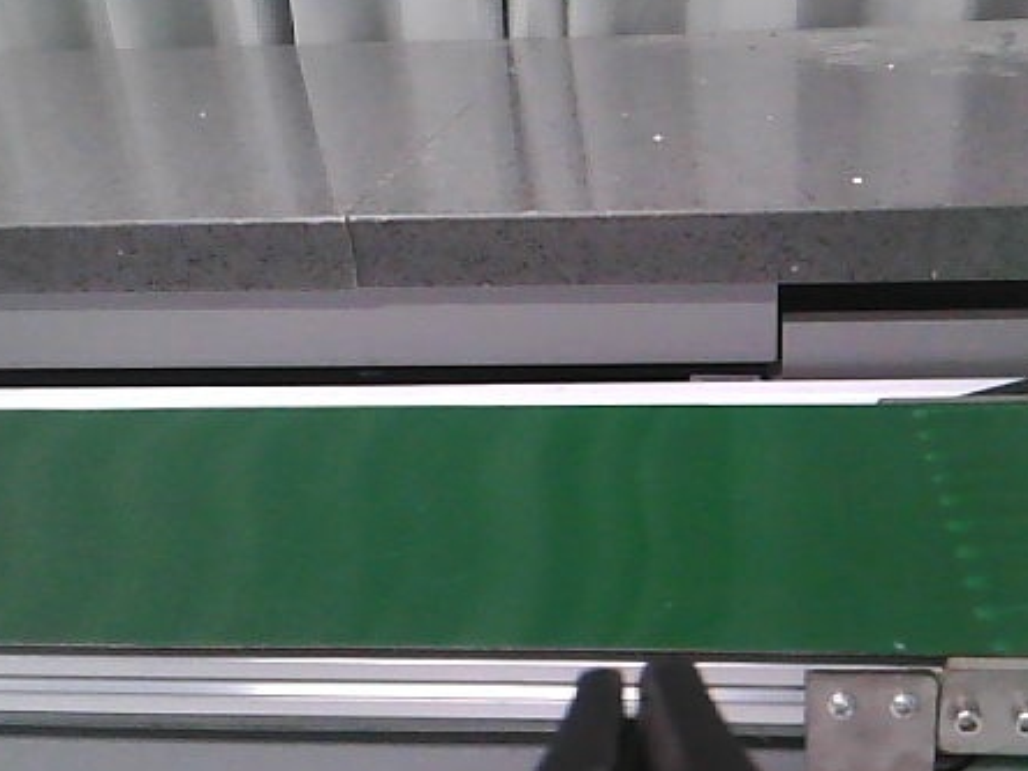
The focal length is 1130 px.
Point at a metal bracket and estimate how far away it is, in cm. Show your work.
Location: (869, 718)
Endpoints: (809, 769), (931, 769)
Apparent size = 931 - 809 = 122 px
True size ~ 3.3 cm
Depth = focal length * true size / apparent size = 1130 * 3.3 / 122 = 30.6 cm
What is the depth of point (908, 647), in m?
0.30
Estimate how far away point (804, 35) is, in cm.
103.2
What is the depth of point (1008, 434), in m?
0.40
